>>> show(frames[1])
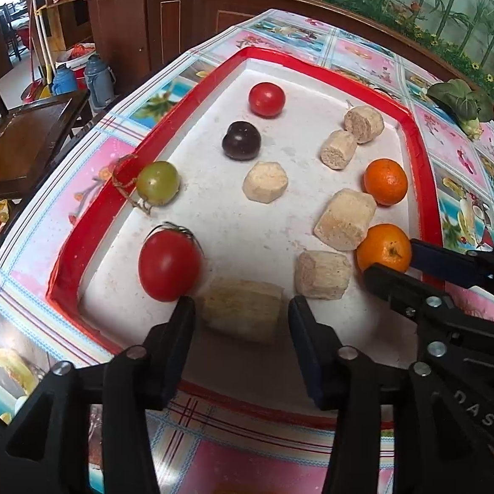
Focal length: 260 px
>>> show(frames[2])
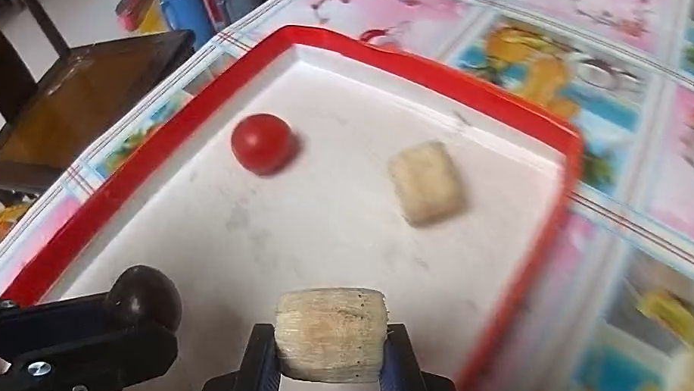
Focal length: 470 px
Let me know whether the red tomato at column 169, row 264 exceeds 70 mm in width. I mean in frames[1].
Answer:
nope
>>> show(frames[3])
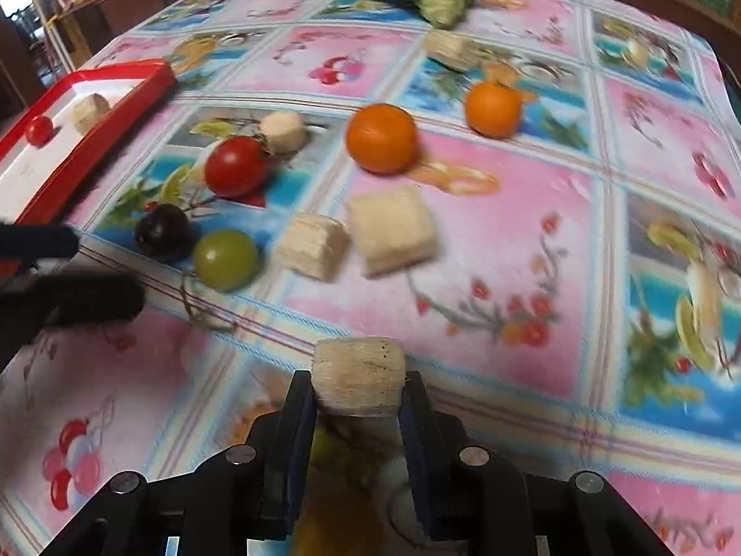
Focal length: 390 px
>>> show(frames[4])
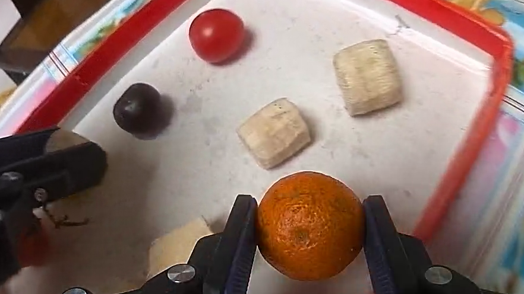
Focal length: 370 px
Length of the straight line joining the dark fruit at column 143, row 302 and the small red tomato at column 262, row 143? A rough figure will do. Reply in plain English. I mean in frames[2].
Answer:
The real-world distance between the dark fruit at column 143, row 302 and the small red tomato at column 262, row 143 is approximately 114 mm.
